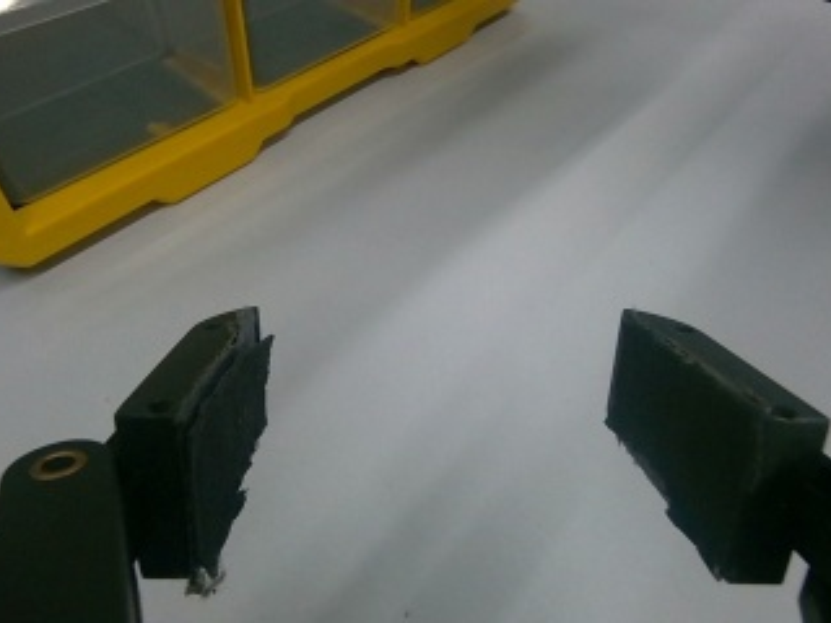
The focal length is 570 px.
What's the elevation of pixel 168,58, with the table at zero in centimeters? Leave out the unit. 6.0
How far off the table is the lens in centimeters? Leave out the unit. 18.6
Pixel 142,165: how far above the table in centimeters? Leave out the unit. 2.4
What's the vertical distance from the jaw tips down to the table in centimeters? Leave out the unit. 9.3
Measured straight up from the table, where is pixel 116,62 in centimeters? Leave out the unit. 6.7
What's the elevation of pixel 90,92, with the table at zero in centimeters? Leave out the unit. 5.9
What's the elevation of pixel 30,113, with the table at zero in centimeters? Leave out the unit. 6.1
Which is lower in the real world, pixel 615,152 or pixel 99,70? pixel 615,152
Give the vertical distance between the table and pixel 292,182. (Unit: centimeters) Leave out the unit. 0.0
